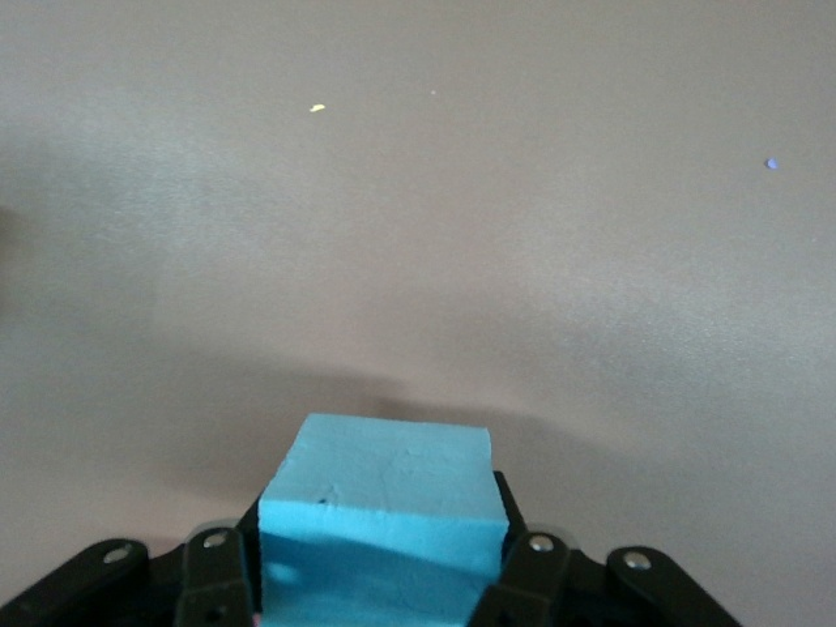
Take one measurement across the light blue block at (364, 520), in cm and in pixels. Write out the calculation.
True span ~ 5.9 cm
Edge pixels: (260, 520), (506, 520)
Apparent span = 506 - 260 = 246 px
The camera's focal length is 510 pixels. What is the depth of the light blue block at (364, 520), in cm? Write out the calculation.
Depth = focal length * true span / apparent span = 510 * 5.9 / 246 = 12.2 cm
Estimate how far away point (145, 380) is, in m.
0.22
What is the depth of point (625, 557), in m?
0.11
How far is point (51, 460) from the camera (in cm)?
22.3
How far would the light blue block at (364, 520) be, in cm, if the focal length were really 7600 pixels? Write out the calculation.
Depth = focal length * true span / apparent span = 7600 * 5.9 / 246 = 182.3 cm
